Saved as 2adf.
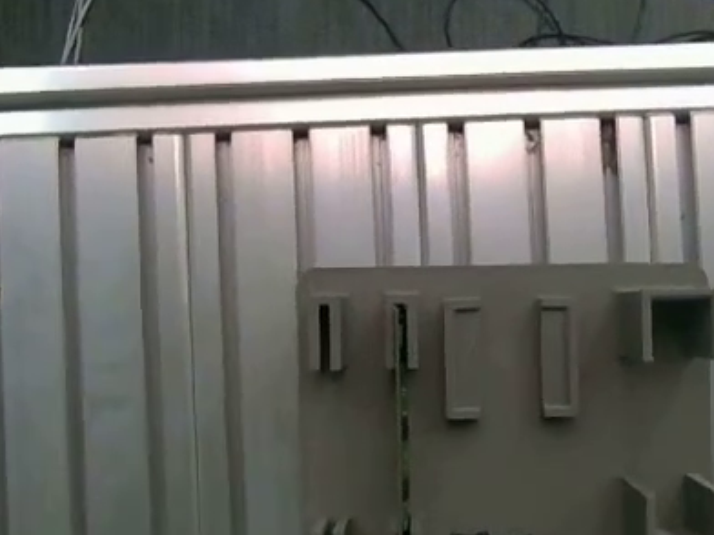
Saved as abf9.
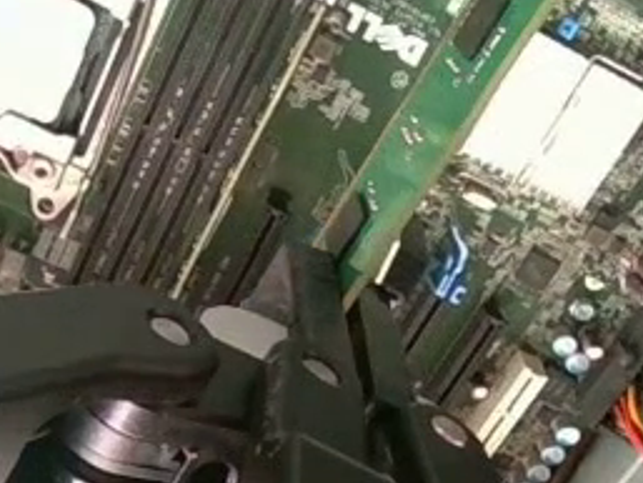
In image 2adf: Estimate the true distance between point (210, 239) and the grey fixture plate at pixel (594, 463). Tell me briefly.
My estimate is 22.5 centimetres.
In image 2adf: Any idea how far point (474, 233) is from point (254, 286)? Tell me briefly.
11.5 centimetres
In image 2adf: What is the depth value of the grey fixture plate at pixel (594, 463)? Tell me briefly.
I'd estimate 34.7 centimetres.
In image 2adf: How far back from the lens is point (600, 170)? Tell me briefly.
Its depth is about 36.4 centimetres.
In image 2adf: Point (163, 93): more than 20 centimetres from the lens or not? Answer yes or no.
yes
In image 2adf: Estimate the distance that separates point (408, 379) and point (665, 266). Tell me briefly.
Somewhere around 14.3 centimetres.
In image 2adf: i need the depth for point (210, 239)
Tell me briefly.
I'd say 38.1 centimetres.
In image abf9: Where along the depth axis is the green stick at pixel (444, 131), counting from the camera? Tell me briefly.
Maybe 16.3 centimetres.
